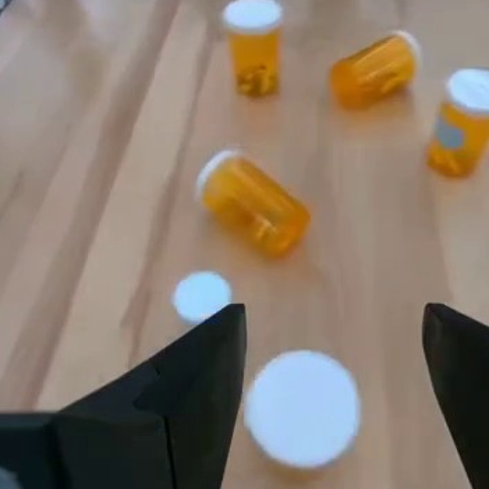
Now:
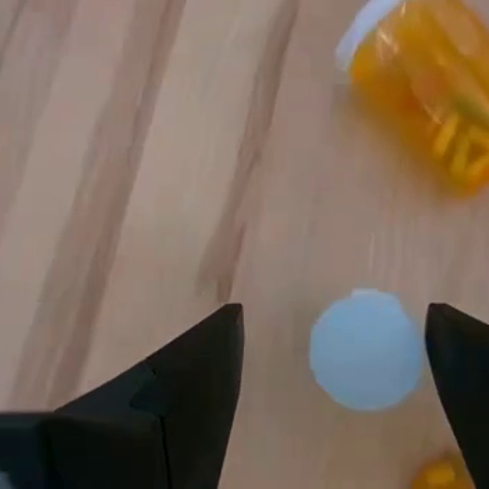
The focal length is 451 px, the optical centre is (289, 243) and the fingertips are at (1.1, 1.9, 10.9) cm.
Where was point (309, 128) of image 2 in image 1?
[187, 238]
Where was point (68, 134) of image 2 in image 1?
[39, 258]
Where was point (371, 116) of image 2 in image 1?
[221, 226]
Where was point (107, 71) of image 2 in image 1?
[66, 221]
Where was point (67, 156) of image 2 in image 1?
[37, 270]
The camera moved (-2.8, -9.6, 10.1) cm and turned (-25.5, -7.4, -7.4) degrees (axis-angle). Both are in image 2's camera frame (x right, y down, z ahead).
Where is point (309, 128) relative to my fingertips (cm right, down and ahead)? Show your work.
Match in image 1: (187, 238)
Lens distortion: small
With the camera's turn undone = (187, 238) rotated by (25.5, 7.4, 7.4) degrees = (255, 13)
Disparity in y = 13 - 128 = -115 px
Pixels from centre = 13 - 243 = -230 px
Depth = (focal length * move down - pixels from centre * move ahead) / disparity = (451 * (-9.6) - (-230) * 10.1) / (-115) = (-4329.6 - (-2323)) / (-115) = -2006.6 / (-115) = 17.4 cm
Right of the camera = (x - centre x) * depth / focal length = (309 - 289) * 17.4 / 451 = 0.8 cm
Down from the camera = (y - centre y) * depth / focal length = (128 - 243) * 17.4 / 451 = -4.4 cm
From the fingertips = (right, down, depth) - fingertips = (0.8, -4.4, 17.4) - (1.1, 1.9, 10.9) = (-0.3, -6.3, 6.5) cm
Between the fingers? no
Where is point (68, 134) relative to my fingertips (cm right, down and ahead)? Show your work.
Match in image 1: (39, 258)
Lens distortion: small
With the camera's turn undone = (39, 258) rotated by (25.5, 7.4, 7.4) degrees = (103, 21)
Disparity in y = 21 - 134 = -113 px
Pixels from centre = 21 - 243 = -222 px
Depth = (focal length * move down - pixels from centre * move ahead) / disparity = (451 * (-9.6) - (-222) * 10.1) / (-113) = (-4329.6 - (-2242.2)) / (-113) = -2087.4 / (-113) = 18.5 cm
Right of the camera = (x - centre x) * depth / focal length = (68 - 289) * 18.5 / 451 = -9.1 cm
Down from the camera = (y - centre y) * depth / focal length = (134 - 243) * 18.5 / 451 = -4.5 cm
From the fingertips = (right, down, depth) - fingertips = (-9.1, -4.5, 18.5) - (1.1, 1.9, 10.9) = (-10.2, -6.4, 7.6) cm
Between the fingers? no
